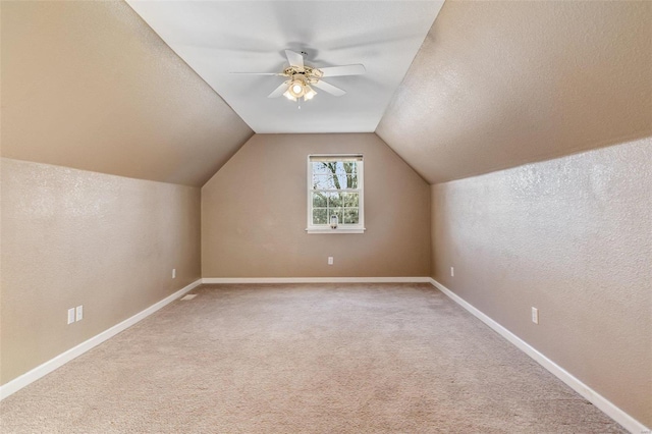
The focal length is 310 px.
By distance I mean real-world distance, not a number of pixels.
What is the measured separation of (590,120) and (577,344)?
1.41 metres

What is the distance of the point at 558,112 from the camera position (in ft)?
6.09

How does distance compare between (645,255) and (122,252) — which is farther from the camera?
(122,252)

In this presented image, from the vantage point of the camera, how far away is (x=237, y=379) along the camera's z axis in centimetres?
222

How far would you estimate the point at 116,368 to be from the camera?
2.38 m

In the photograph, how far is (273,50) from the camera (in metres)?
2.42

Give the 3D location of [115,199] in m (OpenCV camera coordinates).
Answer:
(-2.09, -0.18, 3.13)

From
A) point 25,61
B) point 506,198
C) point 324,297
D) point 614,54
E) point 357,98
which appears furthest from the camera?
point 324,297

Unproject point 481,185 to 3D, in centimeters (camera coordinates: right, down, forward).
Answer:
(170, -34, 343)

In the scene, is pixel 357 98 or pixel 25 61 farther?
pixel 357 98

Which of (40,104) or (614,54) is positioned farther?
(40,104)

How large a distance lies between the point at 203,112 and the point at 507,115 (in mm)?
2856

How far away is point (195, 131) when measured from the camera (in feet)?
11.6

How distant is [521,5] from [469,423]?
2.19 metres

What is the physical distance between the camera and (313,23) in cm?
208

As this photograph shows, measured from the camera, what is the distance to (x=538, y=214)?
7.98 ft

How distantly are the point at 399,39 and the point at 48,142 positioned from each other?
2.56 m

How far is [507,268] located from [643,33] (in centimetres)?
207

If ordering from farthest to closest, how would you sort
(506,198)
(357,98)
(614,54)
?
(357,98) > (506,198) > (614,54)

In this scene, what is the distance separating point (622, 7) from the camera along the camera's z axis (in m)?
1.21

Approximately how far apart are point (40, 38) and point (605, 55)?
274 cm

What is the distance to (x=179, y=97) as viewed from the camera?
9.38 ft

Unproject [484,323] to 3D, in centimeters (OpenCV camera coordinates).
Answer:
(164, 110, 326)
